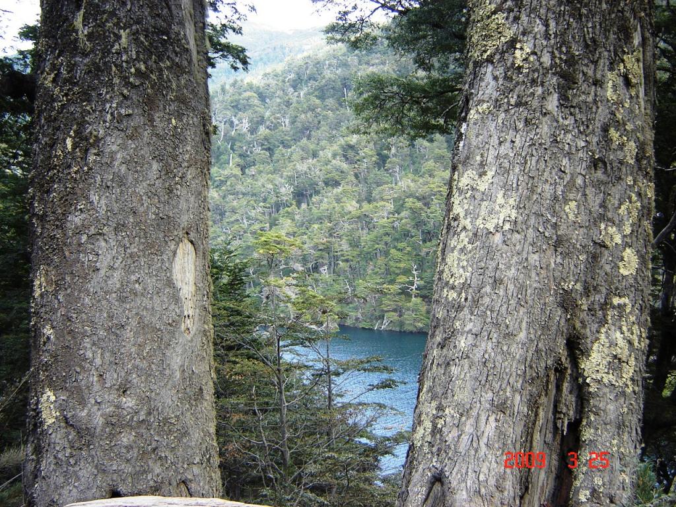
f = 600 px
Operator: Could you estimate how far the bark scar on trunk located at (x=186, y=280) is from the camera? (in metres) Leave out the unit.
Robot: 2.56
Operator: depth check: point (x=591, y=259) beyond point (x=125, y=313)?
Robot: no
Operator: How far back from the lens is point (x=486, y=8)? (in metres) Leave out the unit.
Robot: 2.12
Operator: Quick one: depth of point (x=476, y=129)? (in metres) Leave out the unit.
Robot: 2.06
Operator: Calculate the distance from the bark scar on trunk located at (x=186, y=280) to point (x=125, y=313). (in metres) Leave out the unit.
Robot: 0.29
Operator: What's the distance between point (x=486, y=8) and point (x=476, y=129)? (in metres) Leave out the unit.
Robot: 0.45
